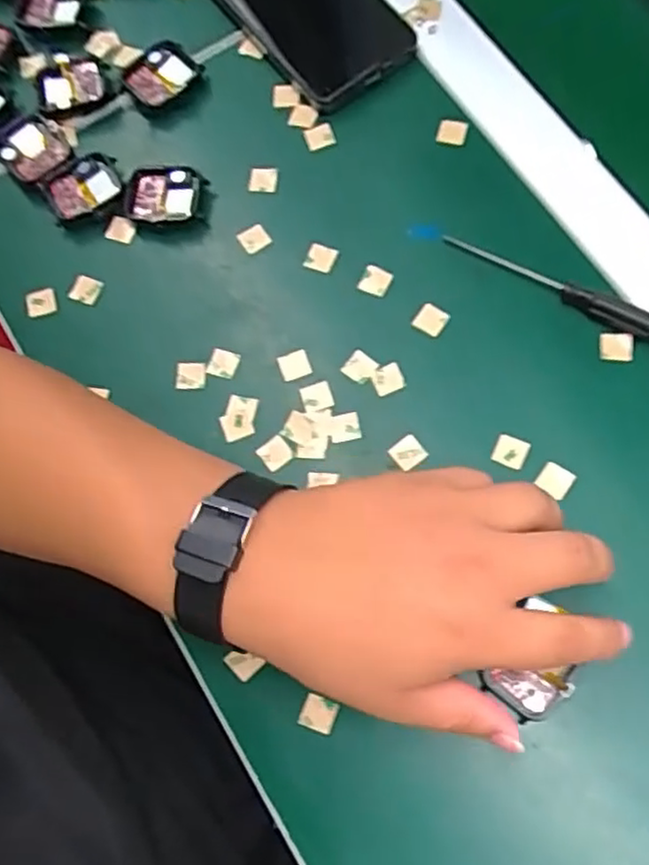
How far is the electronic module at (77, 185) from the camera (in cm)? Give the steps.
Endpoints: (49, 206), (118, 171)
Real size: about 4.6 cm
Size in the image = sqrt((118 - 49)^2 + (206 - 171)^2) = 77 px
Focal length: about 690 px
Distance from the camera = focal length * real size / size in the image = 690 * 4.6 / 77 = 41.2 cm
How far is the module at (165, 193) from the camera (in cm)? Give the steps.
Endpoints: (124, 196), (204, 196)
Real size: about 4.7 cm
Size in the image = 204 - 124 = 80 px
Distance from the camera = focal length * real size / size in the image = 690 * 4.7 / 80 = 40.5 cm
